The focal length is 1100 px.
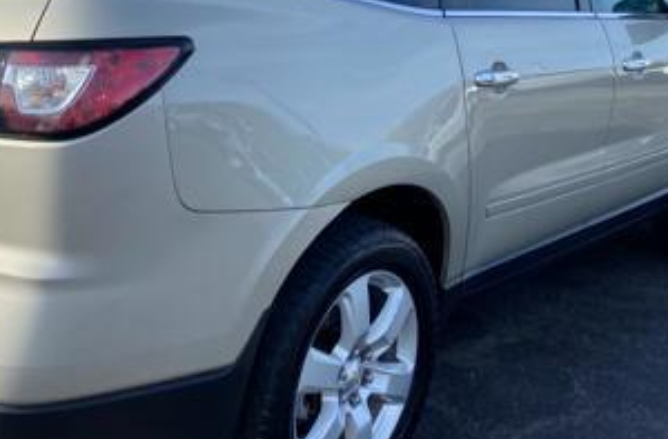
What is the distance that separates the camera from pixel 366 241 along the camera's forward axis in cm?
273

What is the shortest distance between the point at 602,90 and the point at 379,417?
1.52 metres

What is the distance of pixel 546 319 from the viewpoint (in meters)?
4.50

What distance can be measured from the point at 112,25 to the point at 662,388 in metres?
2.59

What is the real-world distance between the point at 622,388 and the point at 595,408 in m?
0.22

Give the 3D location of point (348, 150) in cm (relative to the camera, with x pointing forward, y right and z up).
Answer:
(260, 3, 16)

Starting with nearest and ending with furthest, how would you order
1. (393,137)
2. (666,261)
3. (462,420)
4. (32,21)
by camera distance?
(32,21) → (393,137) → (462,420) → (666,261)

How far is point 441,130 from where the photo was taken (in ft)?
9.74

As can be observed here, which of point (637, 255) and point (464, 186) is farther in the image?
point (637, 255)

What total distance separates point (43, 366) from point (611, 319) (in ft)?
9.70

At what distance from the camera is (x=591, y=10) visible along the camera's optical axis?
3.91m

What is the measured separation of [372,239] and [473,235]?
0.64 m

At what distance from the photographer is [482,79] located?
10.3 feet

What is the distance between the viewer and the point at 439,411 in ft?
11.9

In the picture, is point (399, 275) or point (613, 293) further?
point (613, 293)

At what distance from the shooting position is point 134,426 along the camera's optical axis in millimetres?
2316

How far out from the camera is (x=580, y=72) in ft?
12.2

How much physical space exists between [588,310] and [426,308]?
1721mm

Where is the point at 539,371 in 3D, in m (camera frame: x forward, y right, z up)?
(4.00, 0.72, -0.53)

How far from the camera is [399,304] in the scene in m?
2.99

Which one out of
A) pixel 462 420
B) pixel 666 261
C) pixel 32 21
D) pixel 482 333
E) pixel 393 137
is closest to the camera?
pixel 32 21

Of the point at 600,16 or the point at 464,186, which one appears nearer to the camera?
the point at 464,186

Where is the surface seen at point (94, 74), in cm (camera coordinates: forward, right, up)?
(207, -46, 28)
